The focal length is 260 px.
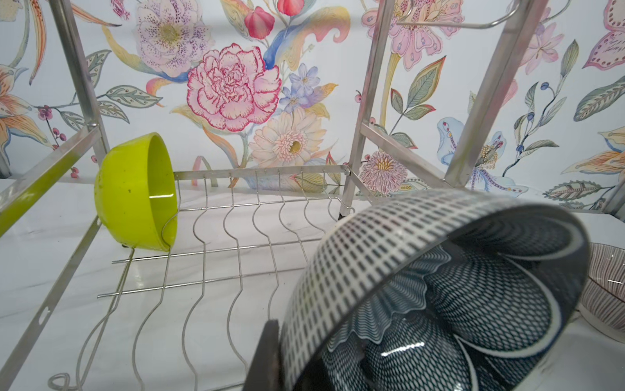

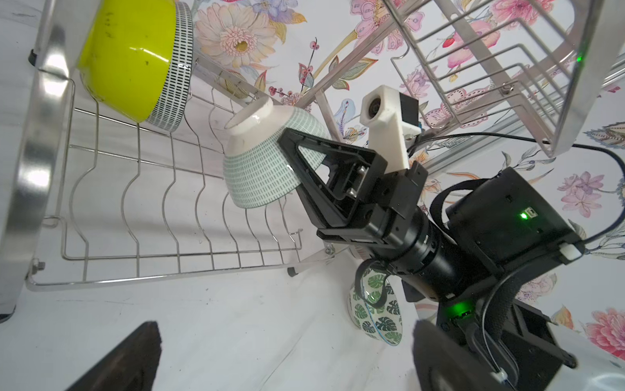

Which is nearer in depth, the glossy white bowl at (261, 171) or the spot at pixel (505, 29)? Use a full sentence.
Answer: Of the glossy white bowl at (261, 171) and the spot at pixel (505, 29), the shallower in depth is the glossy white bowl at (261, 171).
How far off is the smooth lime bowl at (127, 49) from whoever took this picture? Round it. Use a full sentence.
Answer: Relative to the camera, the smooth lime bowl at (127, 49) sits at a depth of 18 cm.
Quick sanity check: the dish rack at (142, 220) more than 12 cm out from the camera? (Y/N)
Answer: Y
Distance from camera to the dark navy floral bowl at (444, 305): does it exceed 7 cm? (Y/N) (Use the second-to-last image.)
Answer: Y
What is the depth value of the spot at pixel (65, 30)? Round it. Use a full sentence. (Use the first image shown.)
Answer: From where the picture was taken, the spot at pixel (65, 30) is about 21 cm away.
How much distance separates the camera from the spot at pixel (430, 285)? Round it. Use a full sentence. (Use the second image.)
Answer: Seen from the camera, the spot at pixel (430, 285) lies at a depth of 25 cm.
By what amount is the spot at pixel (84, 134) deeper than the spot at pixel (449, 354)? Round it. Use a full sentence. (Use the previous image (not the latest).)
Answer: Relative to the spot at pixel (449, 354), the spot at pixel (84, 134) is further back by 10 cm.
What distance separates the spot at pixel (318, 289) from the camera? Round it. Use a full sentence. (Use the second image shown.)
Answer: The spot at pixel (318, 289) lies at roughly 44 cm from the camera.
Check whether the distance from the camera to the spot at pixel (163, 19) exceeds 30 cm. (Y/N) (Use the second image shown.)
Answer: N
